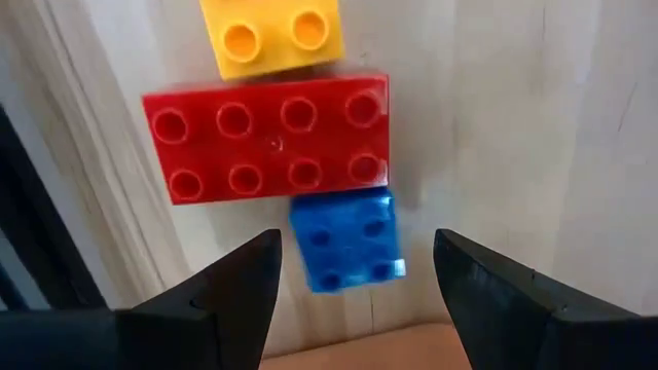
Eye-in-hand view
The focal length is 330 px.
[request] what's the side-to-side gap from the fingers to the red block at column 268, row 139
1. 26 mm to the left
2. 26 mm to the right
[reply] 1.
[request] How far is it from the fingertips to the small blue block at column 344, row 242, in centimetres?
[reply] 1.3 cm
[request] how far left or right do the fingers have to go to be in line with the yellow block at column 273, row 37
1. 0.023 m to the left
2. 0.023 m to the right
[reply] 1.
